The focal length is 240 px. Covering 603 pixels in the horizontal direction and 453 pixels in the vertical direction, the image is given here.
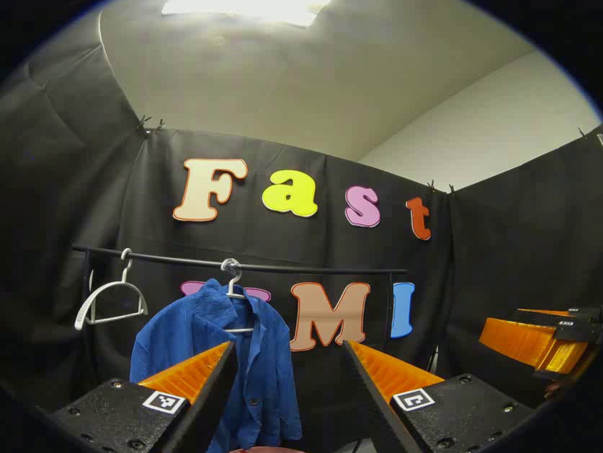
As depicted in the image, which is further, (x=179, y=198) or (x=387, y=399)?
(x=179, y=198)

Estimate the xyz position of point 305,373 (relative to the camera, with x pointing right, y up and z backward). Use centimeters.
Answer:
(2.1, -57.4, -64.8)

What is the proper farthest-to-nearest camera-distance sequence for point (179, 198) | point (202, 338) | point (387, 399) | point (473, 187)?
point (473, 187) > point (179, 198) > point (202, 338) > point (387, 399)

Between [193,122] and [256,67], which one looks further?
[193,122]

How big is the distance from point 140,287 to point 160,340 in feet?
1.411

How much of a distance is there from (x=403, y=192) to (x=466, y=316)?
0.780 metres

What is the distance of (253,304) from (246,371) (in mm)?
177

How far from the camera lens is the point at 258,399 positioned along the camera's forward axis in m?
0.386

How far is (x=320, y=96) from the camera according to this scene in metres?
2.022

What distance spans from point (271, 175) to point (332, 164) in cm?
31.9

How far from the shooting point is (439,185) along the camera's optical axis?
1352 mm

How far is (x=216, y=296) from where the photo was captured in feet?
1.324

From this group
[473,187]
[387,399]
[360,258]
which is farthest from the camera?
[473,187]

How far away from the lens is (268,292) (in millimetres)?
720

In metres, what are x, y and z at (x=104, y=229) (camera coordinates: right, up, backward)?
(-0.668, -0.002, -0.572)

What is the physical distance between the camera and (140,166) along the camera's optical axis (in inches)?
30.41

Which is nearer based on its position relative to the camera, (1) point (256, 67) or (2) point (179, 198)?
(2) point (179, 198)

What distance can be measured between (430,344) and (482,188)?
0.983 metres

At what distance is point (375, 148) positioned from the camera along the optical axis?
9.142ft

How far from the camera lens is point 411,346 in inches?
31.50

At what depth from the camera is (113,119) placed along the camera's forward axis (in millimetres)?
540

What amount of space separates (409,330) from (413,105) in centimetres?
243.5

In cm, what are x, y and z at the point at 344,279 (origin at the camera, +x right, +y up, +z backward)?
(16.1, -22.0, -81.8)
